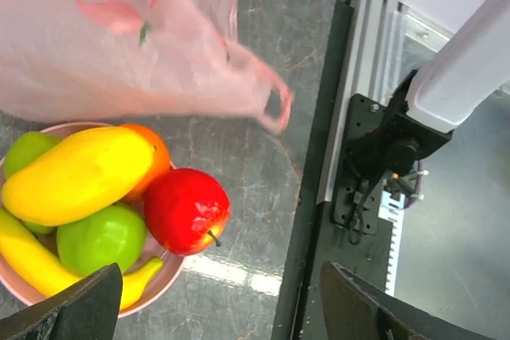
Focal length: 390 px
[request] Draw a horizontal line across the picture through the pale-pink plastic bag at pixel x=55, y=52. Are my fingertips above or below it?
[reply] below
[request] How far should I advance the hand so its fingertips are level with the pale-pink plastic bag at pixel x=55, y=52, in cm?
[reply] 22.0
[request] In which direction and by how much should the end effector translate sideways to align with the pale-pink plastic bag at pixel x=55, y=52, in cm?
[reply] left 13.2
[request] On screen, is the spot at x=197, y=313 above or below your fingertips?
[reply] below
